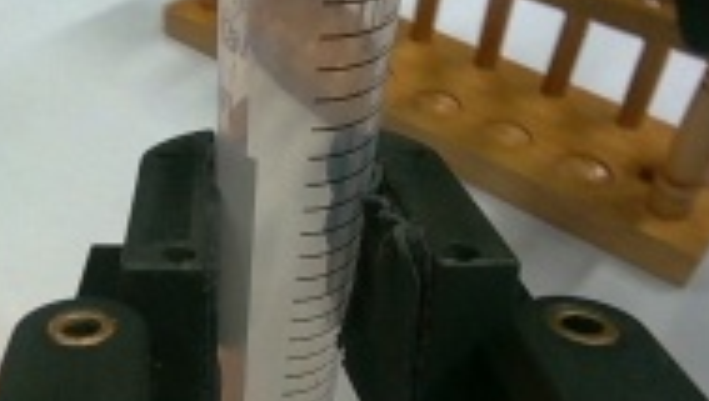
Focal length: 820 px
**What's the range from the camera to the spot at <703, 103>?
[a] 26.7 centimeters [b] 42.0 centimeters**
[a] 26.7 centimeters

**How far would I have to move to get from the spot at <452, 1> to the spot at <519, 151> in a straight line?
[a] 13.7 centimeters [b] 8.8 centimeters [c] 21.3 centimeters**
[a] 13.7 centimeters

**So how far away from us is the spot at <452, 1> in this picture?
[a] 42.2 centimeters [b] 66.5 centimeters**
[a] 42.2 centimeters

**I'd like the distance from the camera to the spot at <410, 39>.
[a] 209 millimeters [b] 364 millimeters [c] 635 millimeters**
[b] 364 millimeters

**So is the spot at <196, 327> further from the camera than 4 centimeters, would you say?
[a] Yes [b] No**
[a] Yes

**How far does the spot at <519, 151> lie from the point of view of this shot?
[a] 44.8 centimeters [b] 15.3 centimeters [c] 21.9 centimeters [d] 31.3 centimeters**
[d] 31.3 centimeters

